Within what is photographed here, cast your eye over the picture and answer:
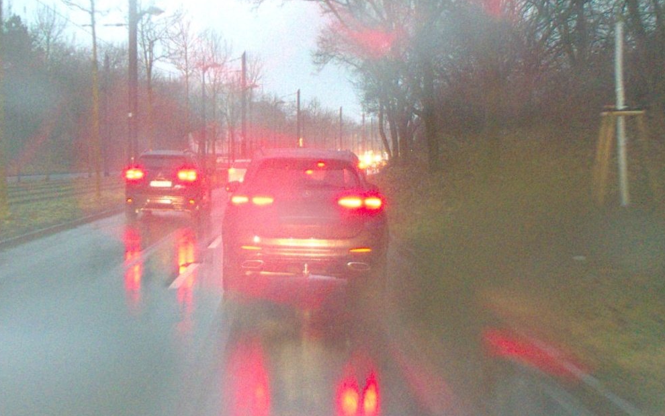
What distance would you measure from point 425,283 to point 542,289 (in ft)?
3.87

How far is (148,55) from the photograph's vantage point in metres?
41.8

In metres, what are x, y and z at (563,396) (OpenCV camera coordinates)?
(1.54, 1.20, 7.37)

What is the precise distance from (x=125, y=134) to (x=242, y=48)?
14549mm

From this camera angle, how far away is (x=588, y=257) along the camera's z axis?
12.8 metres

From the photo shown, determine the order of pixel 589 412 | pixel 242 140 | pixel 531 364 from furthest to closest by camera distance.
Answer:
pixel 242 140
pixel 531 364
pixel 589 412

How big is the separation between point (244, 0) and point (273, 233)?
26.6 metres

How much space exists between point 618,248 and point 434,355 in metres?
2.99

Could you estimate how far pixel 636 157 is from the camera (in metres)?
17.3

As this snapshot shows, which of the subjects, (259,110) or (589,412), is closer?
(589,412)

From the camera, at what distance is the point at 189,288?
11.1m

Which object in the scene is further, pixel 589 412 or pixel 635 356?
pixel 635 356

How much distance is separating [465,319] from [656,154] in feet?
16.0

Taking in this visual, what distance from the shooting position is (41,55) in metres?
61.3

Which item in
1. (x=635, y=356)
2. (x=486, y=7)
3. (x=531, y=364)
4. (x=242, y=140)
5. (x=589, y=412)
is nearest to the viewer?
(x=589, y=412)

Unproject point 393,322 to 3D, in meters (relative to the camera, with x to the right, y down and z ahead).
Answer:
(0.62, 1.12, 11.19)

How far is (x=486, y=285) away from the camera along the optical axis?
39.7 ft

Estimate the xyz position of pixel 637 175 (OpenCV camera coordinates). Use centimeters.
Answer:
(447, -46, 1606)

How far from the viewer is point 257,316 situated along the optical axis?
1117 cm

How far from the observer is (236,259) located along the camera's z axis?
11166 mm

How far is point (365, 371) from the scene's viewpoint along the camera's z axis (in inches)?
444

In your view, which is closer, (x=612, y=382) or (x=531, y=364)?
(x=612, y=382)

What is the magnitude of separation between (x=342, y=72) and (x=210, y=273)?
2.40 metres
